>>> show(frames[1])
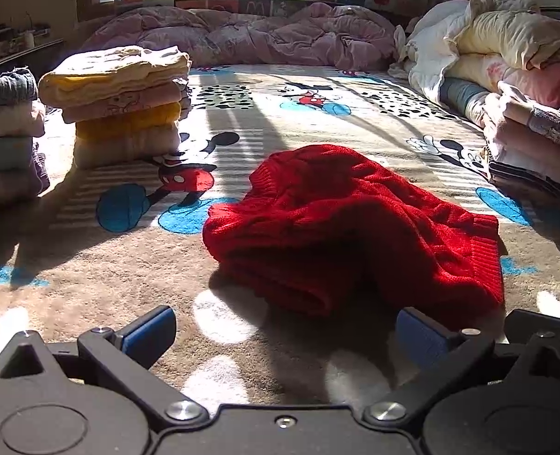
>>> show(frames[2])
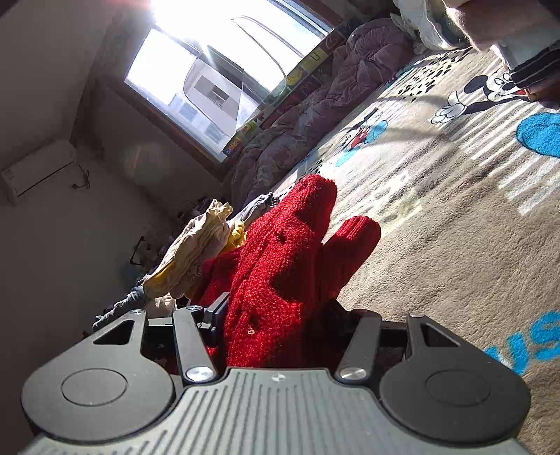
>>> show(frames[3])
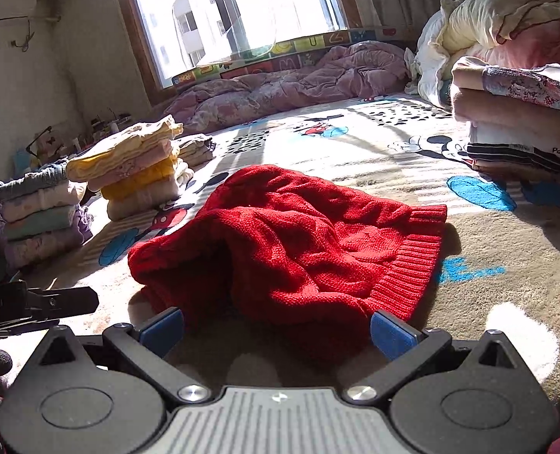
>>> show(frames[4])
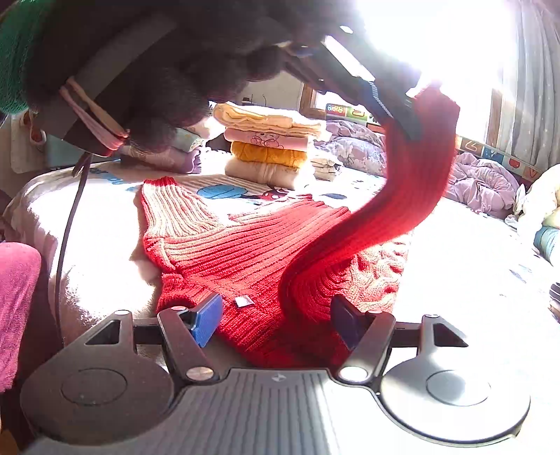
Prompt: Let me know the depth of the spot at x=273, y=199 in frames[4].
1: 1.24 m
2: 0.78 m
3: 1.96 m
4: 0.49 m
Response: 4

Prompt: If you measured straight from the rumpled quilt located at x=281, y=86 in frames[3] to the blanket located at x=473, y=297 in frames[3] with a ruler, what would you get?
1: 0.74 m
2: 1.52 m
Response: 2

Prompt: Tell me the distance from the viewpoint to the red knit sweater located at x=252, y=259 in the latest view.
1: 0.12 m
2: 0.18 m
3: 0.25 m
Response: 3

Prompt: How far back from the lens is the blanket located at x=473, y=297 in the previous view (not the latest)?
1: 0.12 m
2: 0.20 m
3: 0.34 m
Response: 2

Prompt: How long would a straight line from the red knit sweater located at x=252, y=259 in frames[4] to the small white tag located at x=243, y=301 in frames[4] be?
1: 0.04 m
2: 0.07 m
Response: 2

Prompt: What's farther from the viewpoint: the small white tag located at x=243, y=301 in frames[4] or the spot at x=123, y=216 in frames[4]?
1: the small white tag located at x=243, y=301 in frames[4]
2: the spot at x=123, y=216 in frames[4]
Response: 2

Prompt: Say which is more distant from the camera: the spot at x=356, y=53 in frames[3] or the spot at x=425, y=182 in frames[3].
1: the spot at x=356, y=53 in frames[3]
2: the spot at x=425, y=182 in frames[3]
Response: 1

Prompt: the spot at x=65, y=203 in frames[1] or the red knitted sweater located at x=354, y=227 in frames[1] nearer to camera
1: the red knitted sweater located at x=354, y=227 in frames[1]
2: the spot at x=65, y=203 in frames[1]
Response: 1

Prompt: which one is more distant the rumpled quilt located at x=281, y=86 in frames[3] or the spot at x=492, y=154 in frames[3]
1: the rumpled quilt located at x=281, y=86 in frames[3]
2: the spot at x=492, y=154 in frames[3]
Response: 1

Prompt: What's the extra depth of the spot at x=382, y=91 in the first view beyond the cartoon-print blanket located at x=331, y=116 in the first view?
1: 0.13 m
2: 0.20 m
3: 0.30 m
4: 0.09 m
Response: 3

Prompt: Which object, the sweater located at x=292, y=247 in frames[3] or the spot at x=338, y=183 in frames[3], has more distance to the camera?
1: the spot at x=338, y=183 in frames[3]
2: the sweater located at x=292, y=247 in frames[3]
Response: 1

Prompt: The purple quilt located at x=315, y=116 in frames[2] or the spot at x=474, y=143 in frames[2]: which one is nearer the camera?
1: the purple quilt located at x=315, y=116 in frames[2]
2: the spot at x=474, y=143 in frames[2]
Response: 2

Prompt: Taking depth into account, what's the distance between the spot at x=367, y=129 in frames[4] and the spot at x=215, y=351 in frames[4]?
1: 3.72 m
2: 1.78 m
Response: 2

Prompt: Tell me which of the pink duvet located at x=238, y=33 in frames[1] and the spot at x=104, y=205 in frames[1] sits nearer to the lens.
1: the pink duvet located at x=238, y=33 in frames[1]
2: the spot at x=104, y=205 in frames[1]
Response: 2

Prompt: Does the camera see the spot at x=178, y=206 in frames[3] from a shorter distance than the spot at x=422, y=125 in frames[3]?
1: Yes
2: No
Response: 1

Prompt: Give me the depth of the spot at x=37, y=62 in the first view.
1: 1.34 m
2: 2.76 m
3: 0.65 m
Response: 1

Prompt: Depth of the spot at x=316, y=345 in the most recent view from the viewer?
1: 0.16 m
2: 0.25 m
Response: 1

